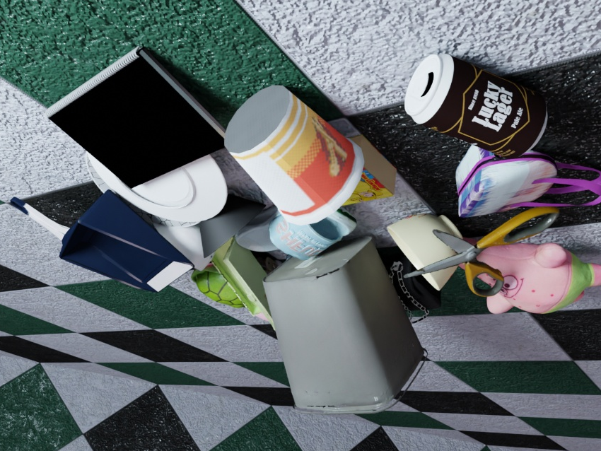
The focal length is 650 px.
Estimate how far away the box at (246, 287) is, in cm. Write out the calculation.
Edge pixels: (216, 250), (273, 326)
True span ≈ 16.9 cm
Span in the image = √((273 - 216)² + (326 - 250)²) = 95 px
Distance = focal length × true span / span in the image = 650 × 16.9 / 95 = 115.6 cm
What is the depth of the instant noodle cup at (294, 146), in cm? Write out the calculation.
Edge pixels: (243, 104), (343, 204)
True span ≈ 16.2 cm
Span in the image = √((343 - 243)² + (204 - 104)²) = 141 px
Distance = focal length × true span / span in the image = 650 × 16.2 / 141 = 74.7 cm
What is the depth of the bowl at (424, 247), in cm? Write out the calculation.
Edge pixels: (389, 225), (441, 289)
True span ≈ 12.0 cm
Span in the image = √((441 - 389)² + (289 - 225)²) = 82 px
Distance = focal length × true span / span in the image = 650 × 12.0 / 82 = 95.1 cm
